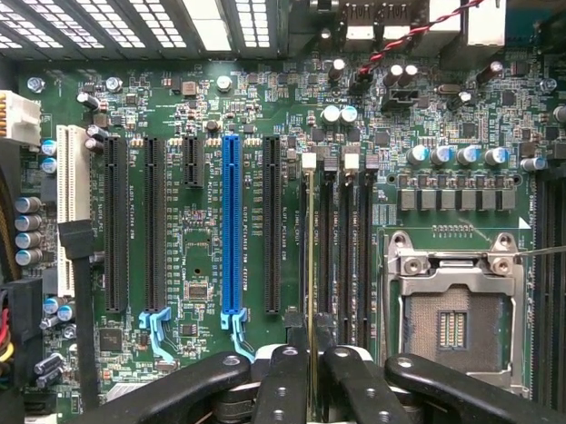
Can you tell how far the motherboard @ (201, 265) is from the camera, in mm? About 192 millimetres.
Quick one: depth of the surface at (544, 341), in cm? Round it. About 19 centimetres.
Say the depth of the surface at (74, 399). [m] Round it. About 0.19 metres.
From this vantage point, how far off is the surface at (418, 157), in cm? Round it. About 18 centimetres.
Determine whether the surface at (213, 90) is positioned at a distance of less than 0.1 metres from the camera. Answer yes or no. No.
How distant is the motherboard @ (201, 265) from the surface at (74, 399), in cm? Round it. About 10 centimetres.
